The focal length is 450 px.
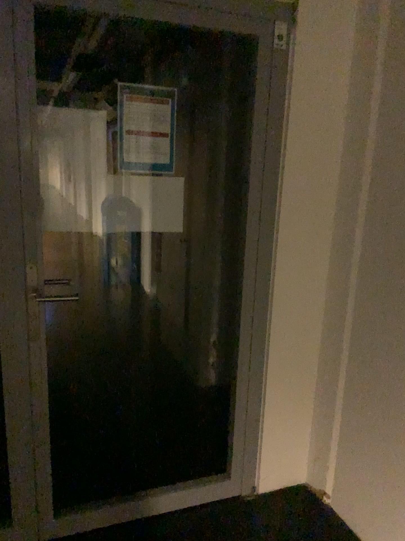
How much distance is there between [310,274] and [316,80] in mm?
780

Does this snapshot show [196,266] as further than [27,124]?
Yes

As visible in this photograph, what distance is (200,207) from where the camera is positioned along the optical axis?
2.89 metres

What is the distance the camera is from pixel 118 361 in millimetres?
3453

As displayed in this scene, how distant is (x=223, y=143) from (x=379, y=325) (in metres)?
1.54

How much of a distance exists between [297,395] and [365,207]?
2.95 feet

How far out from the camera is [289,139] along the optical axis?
177 centimetres

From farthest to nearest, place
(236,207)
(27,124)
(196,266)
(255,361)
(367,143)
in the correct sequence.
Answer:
1. (196,266)
2. (236,207)
3. (255,361)
4. (367,143)
5. (27,124)

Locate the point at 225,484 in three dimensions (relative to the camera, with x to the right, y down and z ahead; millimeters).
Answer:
(110, 1006, 2068)

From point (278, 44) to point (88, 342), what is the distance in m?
2.86

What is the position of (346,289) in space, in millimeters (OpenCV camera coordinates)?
(604, 104, 1885)

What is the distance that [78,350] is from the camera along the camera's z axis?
3654mm

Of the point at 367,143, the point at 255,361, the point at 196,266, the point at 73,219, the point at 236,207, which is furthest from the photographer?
the point at 196,266

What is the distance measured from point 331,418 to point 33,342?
4.29ft

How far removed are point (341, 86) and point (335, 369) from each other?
1.18 meters

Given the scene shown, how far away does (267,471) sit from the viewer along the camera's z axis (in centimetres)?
213

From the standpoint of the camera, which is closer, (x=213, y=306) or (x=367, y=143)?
(x=367, y=143)

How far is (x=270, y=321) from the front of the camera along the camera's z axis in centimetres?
193

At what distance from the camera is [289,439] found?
2117mm

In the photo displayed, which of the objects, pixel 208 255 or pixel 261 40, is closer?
pixel 261 40

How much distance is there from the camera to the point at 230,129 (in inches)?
110

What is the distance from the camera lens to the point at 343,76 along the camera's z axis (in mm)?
1785

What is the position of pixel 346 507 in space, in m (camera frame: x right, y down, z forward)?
(0.63, 1.05, 1.95)
